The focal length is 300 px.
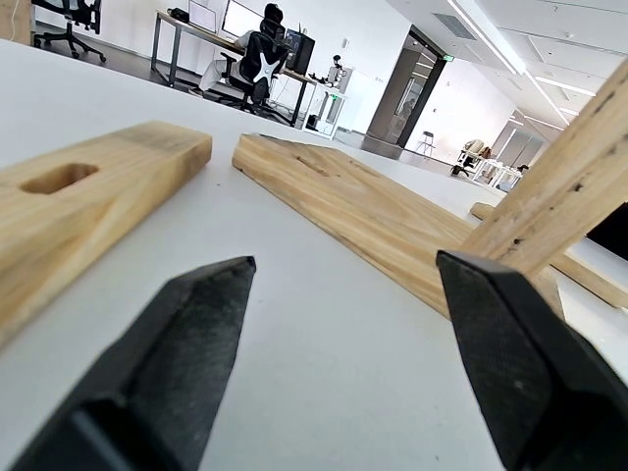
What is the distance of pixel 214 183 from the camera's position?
0.207 metres

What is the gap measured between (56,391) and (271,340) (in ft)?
0.201

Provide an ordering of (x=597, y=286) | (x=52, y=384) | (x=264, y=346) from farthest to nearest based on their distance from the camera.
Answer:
(x=597, y=286) → (x=264, y=346) → (x=52, y=384)

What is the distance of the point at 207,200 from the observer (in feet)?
0.597

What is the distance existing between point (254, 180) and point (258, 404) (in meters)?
0.191

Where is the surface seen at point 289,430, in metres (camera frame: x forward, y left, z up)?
(0.089, 0.012, -0.054)

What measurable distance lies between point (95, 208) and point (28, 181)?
2.4cm

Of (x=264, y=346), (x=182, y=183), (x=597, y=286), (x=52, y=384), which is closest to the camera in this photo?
(x=52, y=384)

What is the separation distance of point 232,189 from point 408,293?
142 millimetres

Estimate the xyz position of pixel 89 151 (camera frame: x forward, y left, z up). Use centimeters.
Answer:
(13.5, 10.9, 4.5)

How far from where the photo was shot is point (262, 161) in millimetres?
239

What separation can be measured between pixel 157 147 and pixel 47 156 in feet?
0.185

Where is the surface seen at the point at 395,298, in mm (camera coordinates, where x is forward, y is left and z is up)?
(180, -41, -29)

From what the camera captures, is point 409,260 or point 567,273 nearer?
point 409,260

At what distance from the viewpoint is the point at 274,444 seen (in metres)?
0.084

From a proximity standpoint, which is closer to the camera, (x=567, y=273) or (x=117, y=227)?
(x=117, y=227)

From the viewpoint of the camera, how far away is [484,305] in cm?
7.1

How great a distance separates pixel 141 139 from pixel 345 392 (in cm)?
17.3

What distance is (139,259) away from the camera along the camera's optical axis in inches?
4.76

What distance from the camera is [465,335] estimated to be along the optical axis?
80mm

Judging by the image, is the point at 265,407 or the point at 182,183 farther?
the point at 182,183

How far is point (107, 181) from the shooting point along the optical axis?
0.404 feet

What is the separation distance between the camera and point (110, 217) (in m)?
0.117
